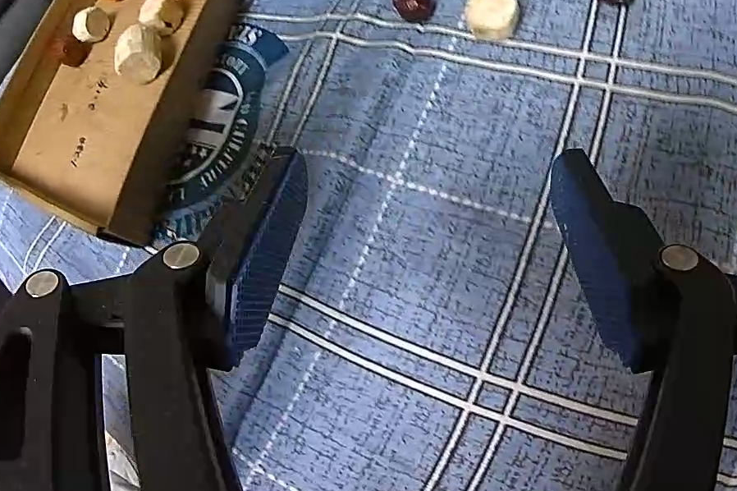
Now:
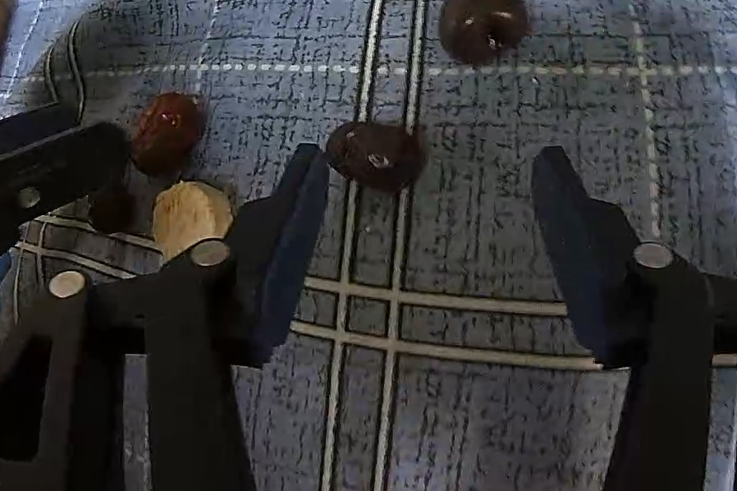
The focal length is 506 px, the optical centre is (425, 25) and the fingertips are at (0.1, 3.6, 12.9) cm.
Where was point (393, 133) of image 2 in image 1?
out of view
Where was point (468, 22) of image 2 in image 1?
out of view
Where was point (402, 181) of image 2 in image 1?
[624, 2]
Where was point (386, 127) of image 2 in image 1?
out of view
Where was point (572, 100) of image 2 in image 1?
out of view
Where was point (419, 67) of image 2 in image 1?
out of view
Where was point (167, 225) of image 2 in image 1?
[477, 9]
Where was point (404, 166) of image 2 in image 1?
out of view
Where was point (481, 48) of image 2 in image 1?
out of view
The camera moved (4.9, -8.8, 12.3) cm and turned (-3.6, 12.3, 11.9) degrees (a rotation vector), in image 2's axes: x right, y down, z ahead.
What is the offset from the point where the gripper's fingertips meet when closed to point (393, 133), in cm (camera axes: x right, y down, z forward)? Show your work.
In image 1: out of view, so can't triangulate
Depth by eye ≈ 13.7 cm
Right of the camera = (x − centre x) × depth ÷ focal length = (393 − 425) × 13.7 ÷ 506 = -0.9 cm
Down from the camera = (y − centre y) × depth ÷ focal length = (133 − 25) × 13.7 ÷ 506 = 2.9 cm
Offset = (right, down, depth) − fingertips = (-0.9, 2.9, 13.7) − (0.1, 3.6, 12.9) = (-1.0, -0.7, 0.8) cm
Would the fingertips close on that exact spot? maybe
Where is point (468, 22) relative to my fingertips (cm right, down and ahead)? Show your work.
In image 1: out of view, so can't triangulate
Depth by eye ≈ 14.7 cm
Right of the camera = (x − centre x) × depth ÷ focal length = (468 − 425) × 14.7 ÷ 506 = 1.2 cm
Down from the camera = (y − centre y) × depth ÷ focal length = (22 − 25) × 14.7 ÷ 506 = -0.1 cm
Offset = (right, down, depth) − fingertips = (1.2, -0.1, 14.7) − (0.1, 3.6, 12.9) = (1.1, -3.7, 1.8) cm
Would the fingertips close on that exact spot? no
